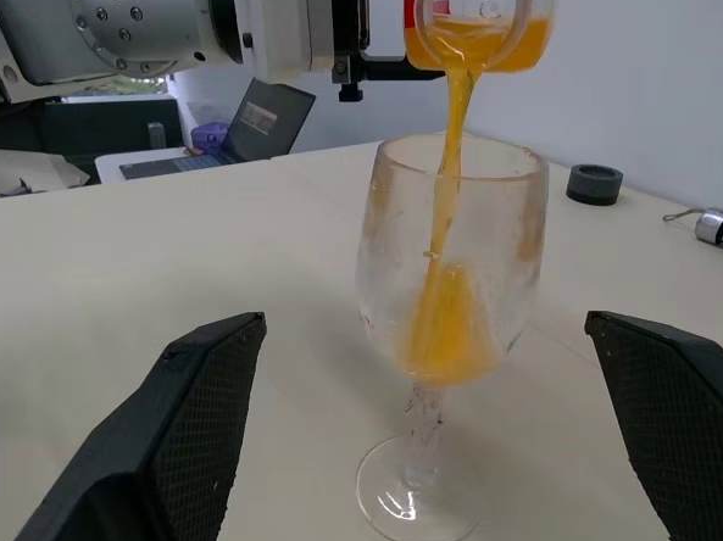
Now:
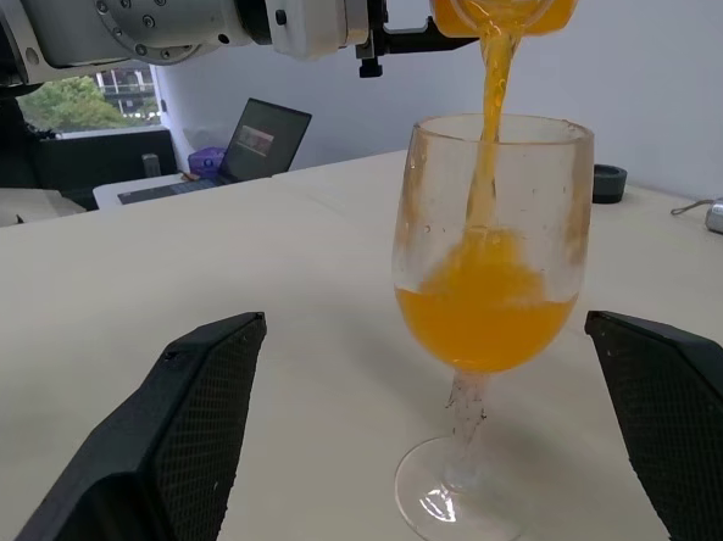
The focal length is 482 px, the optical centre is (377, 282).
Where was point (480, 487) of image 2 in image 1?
[438, 487]
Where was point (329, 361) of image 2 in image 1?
[308, 354]
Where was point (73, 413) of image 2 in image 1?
[60, 393]
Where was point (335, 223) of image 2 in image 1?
[329, 212]
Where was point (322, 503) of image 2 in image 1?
[287, 494]
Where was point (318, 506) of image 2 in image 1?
[283, 496]
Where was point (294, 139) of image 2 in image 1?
[297, 120]
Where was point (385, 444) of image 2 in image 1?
[353, 439]
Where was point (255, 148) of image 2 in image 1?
[258, 126]
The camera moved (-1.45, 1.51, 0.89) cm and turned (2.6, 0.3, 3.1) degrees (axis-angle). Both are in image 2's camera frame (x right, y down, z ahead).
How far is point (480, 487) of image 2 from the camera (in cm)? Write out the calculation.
In image 1: (438, 487)
Lens distortion: small
With the camera's turn undone = (438, 487) rotated by (-2.6, -0.3, -3.1) degrees = (448, 510)
Shift in x = 448 - 480 = -32 px
Pixels from centre = 448 - 377 = 71 px
Depth = (focal length * move right - pixels from centre * move ahead) / shift = (482 * (-1.45) - 71 * 0.89) / (-32) = (-698.9 - 63.19) / (-32) = -762.09 / (-32) = 23.8 cm
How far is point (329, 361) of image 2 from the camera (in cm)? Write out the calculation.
In image 1: (308, 354)
Lens distortion: small
With the camera's turn undone = (308, 354) rotated by (-2.6, -0.3, -3.1) degrees = (309, 380)
Shift in x = 309 - 329 = -20 px
Pixels from centre = 309 - 377 = -68 px
Depth = (focal length * move right - pixels from centre * move ahead) / shift = (482 * (-1.45) - (-68) * 0.89) / (-20) = (-698.9 - (-60.52)) / (-20) = -638.38 / (-20) = 31.9 cm
